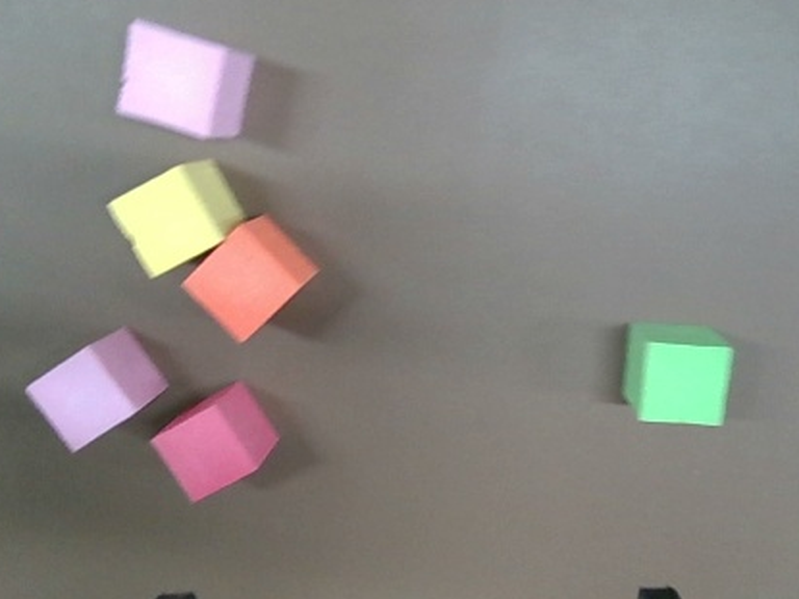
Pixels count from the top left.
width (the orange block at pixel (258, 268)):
7.8 centimetres
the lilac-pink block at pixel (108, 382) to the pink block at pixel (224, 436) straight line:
9.2 centimetres
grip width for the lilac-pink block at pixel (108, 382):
5.8 centimetres
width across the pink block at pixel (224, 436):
8.1 centimetres
